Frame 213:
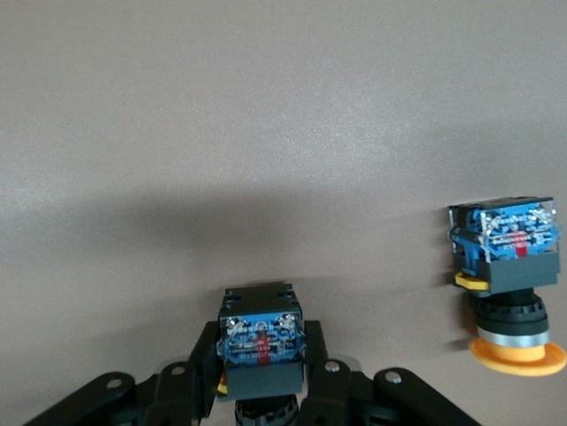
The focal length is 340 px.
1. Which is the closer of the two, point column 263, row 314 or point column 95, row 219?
point column 263, row 314
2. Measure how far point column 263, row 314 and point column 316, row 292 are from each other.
4.2 centimetres
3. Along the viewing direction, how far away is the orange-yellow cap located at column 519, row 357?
15.1 centimetres
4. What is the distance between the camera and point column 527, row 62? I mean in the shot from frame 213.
16.4 centimetres
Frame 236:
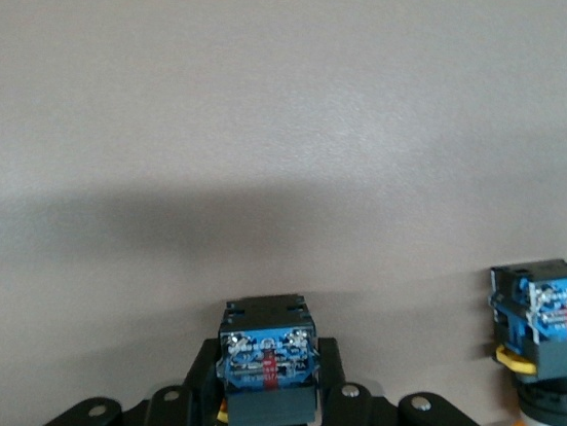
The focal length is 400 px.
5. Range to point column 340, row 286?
16.6 centimetres
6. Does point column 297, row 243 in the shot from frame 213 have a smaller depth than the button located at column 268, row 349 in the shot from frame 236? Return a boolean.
false
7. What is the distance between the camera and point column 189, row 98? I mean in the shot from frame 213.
15.9 centimetres
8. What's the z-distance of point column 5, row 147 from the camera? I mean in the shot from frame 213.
15.8 centimetres
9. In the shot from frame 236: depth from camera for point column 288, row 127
16.0 centimetres
